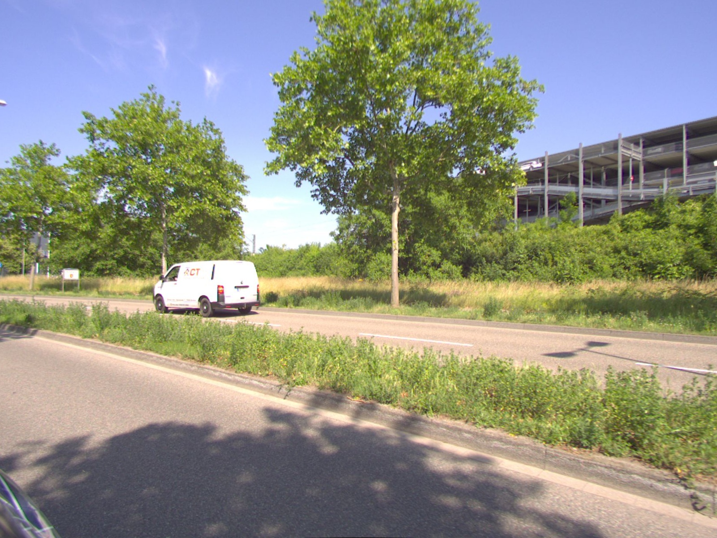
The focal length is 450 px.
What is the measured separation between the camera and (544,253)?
1410 inches

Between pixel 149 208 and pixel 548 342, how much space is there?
2390 centimetres

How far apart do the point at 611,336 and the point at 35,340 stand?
1327cm

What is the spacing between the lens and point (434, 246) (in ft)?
116

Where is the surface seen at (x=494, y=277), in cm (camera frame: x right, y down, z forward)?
(1088, 64, 3557)

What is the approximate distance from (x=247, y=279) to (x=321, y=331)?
13.2ft

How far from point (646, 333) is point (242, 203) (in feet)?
76.6

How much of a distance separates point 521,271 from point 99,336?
31.1 meters

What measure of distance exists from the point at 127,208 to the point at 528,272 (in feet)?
93.0

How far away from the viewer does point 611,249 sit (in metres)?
31.1

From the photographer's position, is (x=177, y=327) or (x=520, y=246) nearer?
(x=177, y=327)

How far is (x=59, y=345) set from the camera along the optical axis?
9.69 meters

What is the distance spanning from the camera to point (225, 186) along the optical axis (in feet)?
82.2

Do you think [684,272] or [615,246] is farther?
[615,246]

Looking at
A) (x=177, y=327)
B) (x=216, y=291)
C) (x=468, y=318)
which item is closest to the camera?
(x=177, y=327)

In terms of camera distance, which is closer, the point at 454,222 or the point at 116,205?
the point at 116,205

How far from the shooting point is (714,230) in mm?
24005

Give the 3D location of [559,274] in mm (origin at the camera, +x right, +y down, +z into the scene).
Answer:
(13345, 337, 29454)

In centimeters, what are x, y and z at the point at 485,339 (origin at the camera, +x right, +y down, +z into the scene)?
(283, 152, 990)

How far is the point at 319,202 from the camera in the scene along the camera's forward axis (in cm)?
2016

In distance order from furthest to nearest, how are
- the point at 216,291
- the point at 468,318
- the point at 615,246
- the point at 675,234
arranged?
the point at 615,246, the point at 675,234, the point at 216,291, the point at 468,318

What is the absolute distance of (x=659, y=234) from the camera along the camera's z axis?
2936 cm

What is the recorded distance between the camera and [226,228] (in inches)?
1015
